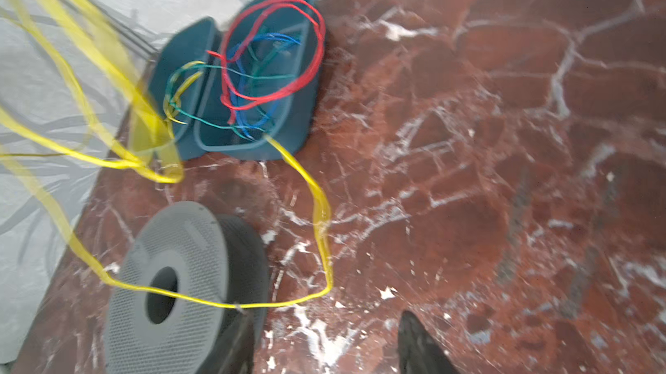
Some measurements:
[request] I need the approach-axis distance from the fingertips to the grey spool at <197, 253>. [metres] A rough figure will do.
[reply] 0.17 m.
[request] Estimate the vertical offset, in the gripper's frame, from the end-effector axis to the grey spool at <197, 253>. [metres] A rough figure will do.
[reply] Down: 0.13 m.
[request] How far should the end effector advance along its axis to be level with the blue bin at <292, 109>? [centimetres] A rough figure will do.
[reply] 25 cm.
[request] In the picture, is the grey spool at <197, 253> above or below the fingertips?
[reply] Above.
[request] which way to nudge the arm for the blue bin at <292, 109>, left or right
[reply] Left.
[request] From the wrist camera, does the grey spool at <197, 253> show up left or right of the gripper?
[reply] Left.
